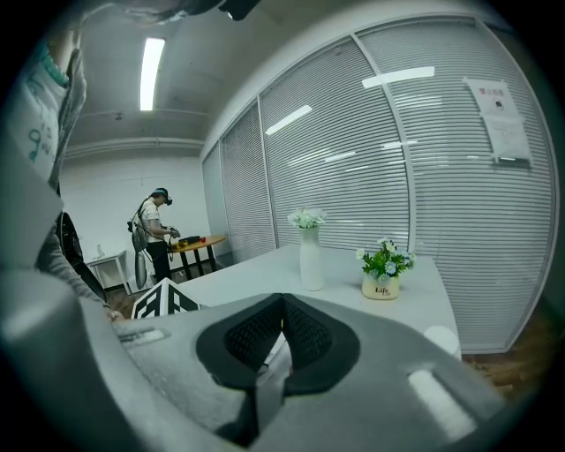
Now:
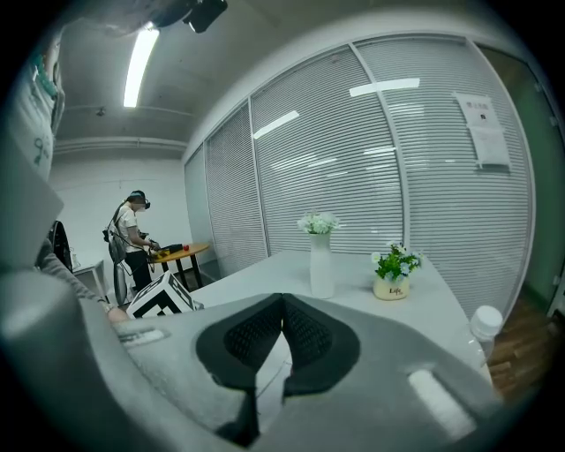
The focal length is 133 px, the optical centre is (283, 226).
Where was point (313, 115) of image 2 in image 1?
[317, 111]
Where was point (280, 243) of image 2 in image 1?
[288, 237]
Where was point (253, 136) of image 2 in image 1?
[263, 134]
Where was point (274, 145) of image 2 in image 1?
[281, 142]
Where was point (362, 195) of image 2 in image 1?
[366, 191]
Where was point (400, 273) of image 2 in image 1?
[384, 272]
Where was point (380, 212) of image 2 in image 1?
[384, 208]
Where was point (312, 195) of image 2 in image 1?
[318, 191]
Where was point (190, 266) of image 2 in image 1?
[206, 256]
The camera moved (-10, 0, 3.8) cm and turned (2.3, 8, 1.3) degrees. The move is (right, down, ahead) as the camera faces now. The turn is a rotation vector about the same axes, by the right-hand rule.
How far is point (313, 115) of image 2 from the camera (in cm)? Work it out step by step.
In image 1: (317, 111)
Lens distortion: too large to triangulate
Estimated depth ≈ 82.6 cm
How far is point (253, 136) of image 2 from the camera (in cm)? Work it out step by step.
In image 1: (263, 134)
Lens distortion: too large to triangulate
Estimated depth ≈ 117.2 cm
